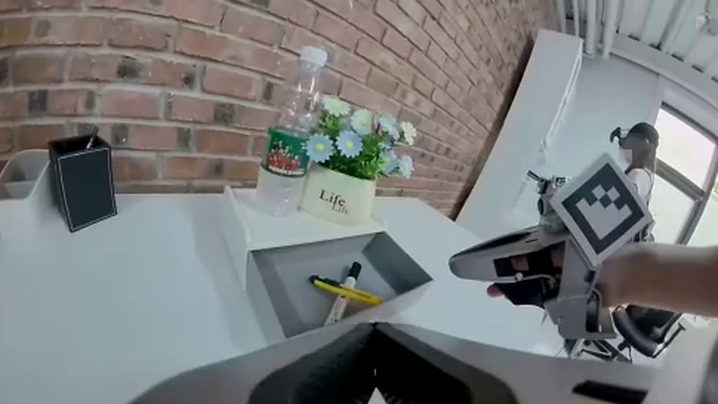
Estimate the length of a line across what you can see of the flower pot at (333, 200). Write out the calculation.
Real size ~ 7.5 cm
Edges: (331, 221), (344, 175)
Size in pixels = sqrt((344 - 331)**2 + (221 - 175)**2) = 48 px
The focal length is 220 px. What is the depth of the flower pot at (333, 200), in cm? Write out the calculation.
Distance = focal length * real size / size in pixels = 220 * 7.5 / 48 = 34.4 cm
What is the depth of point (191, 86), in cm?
31.1
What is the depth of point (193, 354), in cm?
16.2
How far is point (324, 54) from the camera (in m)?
0.24
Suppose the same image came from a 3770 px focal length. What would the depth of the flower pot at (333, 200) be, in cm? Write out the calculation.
Distance = focal length * real size / size in pixels = 3770 * 7.5 / 48 = 589.1 cm
